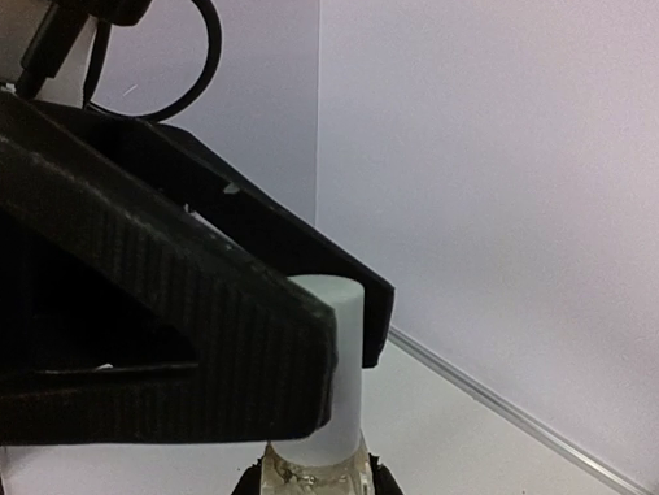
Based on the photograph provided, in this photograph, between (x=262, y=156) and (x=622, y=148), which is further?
(x=262, y=156)

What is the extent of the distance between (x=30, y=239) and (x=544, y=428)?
2.473ft

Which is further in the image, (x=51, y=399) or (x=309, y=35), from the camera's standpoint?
(x=309, y=35)

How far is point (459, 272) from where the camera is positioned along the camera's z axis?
0.720 m

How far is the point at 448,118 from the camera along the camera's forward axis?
25.75 inches

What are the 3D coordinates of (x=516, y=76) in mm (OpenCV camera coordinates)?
(256, -234, 545)

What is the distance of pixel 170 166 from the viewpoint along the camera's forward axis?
3.63 inches

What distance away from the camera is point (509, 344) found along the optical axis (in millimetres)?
672

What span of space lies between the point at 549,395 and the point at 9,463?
84.7cm

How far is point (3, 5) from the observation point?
0.239 feet

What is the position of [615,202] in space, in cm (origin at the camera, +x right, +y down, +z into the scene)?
(36.3, -5.9, 48.6)

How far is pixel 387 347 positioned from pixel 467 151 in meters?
0.380

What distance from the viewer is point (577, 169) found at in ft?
1.692

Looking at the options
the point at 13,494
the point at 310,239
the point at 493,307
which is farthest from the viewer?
the point at 493,307

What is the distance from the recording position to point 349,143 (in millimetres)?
842

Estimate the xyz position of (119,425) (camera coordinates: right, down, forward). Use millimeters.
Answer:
(-32, 27, 60)

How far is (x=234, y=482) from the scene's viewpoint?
0.535 metres

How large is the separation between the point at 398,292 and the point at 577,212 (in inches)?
15.59

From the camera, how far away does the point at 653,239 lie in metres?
0.456

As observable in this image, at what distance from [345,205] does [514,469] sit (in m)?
0.581

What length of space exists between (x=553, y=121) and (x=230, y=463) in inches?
25.12

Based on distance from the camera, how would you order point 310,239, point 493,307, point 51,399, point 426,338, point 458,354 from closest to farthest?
point 51,399 → point 310,239 → point 493,307 → point 458,354 → point 426,338

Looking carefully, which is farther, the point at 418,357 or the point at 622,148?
the point at 418,357
